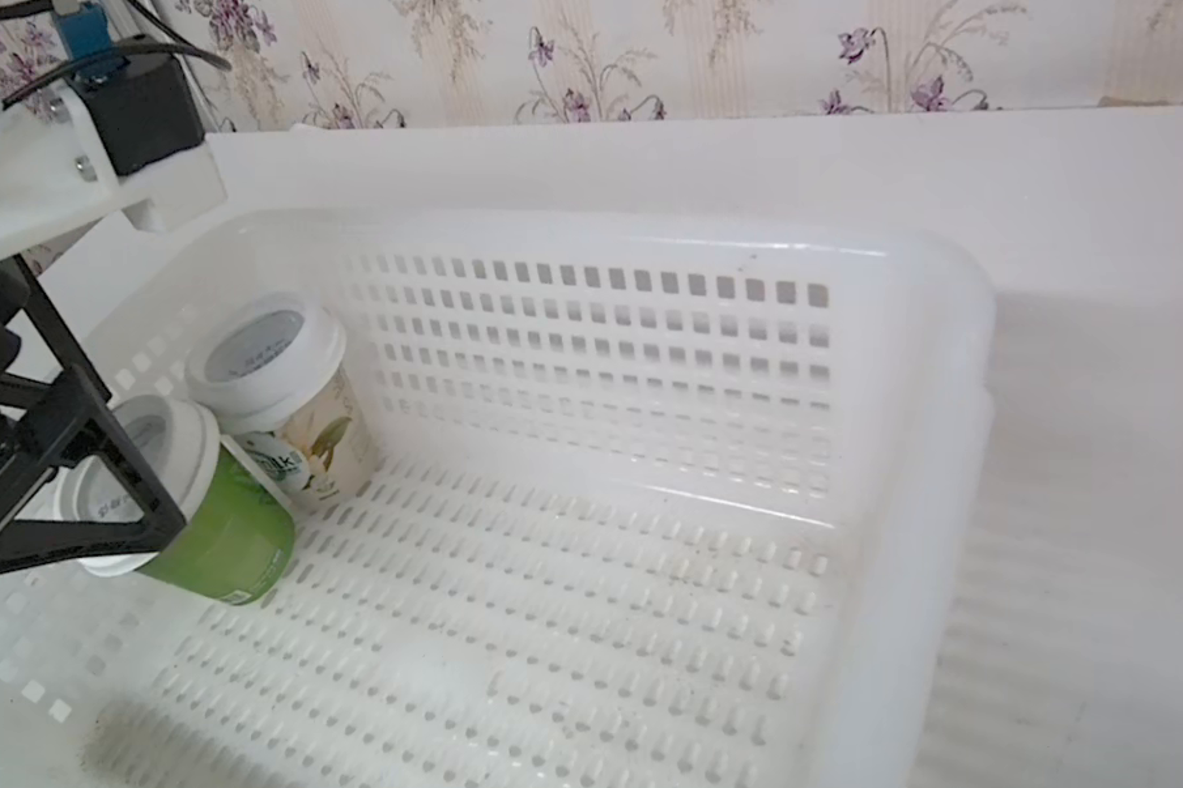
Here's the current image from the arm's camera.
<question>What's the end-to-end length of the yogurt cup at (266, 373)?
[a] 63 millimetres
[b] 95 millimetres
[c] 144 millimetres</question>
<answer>b</answer>
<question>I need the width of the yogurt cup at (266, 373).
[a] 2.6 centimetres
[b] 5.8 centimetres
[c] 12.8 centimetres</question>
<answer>b</answer>
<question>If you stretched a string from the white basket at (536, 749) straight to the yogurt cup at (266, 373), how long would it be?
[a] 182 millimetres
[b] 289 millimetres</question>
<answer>a</answer>
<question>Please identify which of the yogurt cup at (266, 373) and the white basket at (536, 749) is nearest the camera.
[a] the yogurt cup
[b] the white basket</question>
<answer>b</answer>
